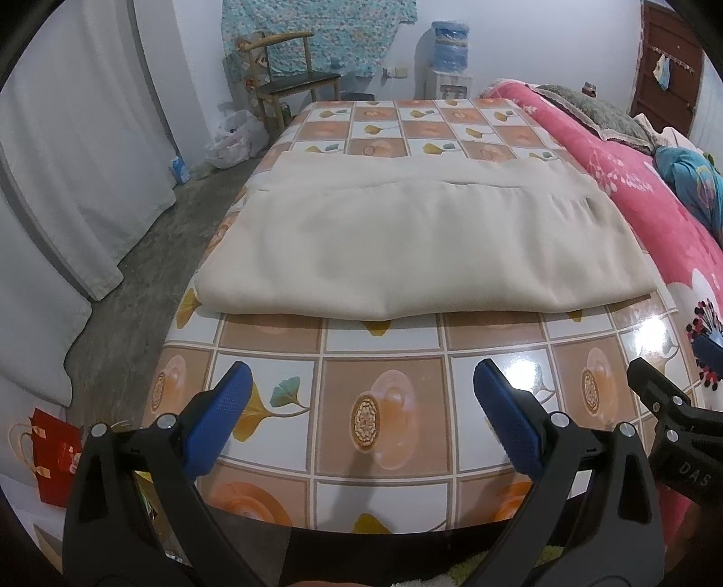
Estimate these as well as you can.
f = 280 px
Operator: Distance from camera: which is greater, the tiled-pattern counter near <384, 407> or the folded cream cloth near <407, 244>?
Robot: folded cream cloth
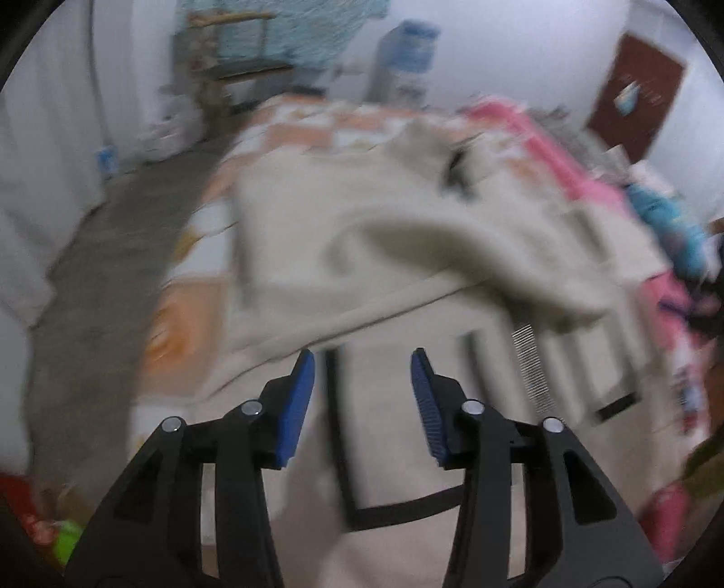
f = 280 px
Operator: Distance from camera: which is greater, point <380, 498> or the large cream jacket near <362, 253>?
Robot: large cream jacket near <362, 253>
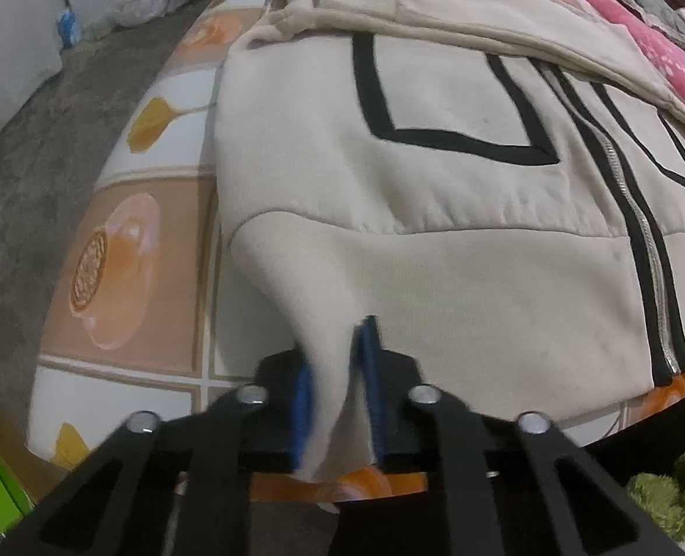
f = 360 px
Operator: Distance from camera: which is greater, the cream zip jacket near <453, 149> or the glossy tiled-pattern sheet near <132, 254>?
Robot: cream zip jacket
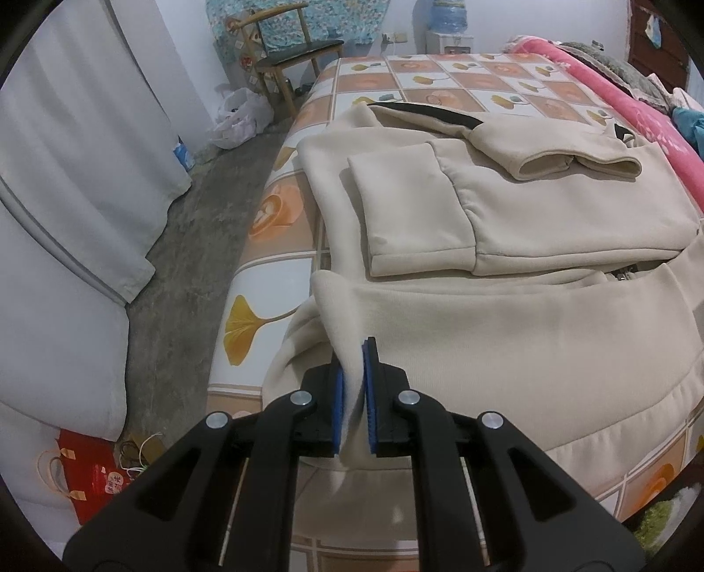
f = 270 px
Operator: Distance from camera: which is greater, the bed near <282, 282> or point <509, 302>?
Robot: bed near <282, 282>
